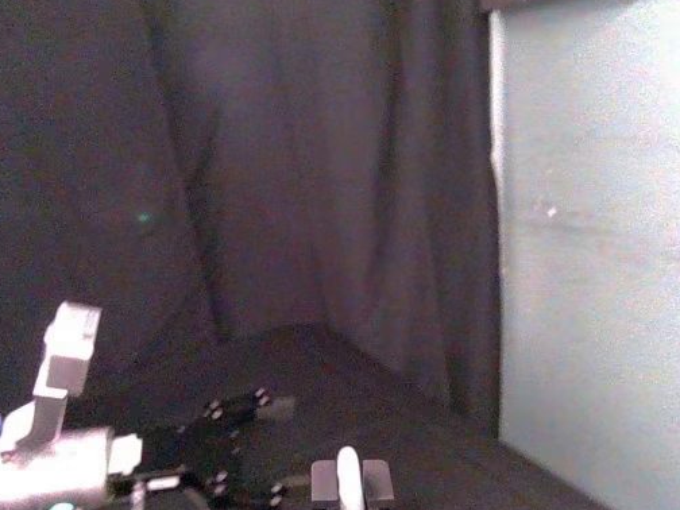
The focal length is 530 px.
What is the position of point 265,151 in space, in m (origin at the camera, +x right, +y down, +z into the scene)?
(-0.117, -0.160, 0.828)

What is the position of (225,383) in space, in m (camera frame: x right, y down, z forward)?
(-0.165, 0.187, 0.756)

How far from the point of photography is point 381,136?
0.86 metres

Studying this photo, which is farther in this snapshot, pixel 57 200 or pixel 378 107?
pixel 378 107

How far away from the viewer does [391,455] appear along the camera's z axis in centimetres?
57.1

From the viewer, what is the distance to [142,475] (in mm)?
383

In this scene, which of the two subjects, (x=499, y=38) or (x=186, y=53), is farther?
(x=499, y=38)

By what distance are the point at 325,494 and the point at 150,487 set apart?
0.31 meters

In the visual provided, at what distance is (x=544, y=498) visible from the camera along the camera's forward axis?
49.1cm

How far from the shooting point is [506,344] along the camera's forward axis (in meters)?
0.95

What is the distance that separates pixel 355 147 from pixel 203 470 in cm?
58.7

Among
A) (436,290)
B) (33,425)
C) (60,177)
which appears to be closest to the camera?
(33,425)

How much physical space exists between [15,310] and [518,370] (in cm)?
81.9

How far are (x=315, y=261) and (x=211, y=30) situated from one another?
1.276 feet

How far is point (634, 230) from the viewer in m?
0.72

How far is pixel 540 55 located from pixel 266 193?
450mm

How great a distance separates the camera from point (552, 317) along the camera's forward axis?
86.0cm

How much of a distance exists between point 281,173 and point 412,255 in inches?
10.35

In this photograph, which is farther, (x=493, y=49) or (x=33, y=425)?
(x=493, y=49)

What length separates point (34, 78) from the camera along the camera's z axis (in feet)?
2.22

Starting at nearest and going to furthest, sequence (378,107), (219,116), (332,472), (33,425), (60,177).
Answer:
(332,472), (33,425), (60,177), (219,116), (378,107)

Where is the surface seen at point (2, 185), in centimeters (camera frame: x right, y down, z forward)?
(-45.5, -9.4, 69.3)

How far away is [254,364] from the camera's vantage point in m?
0.81
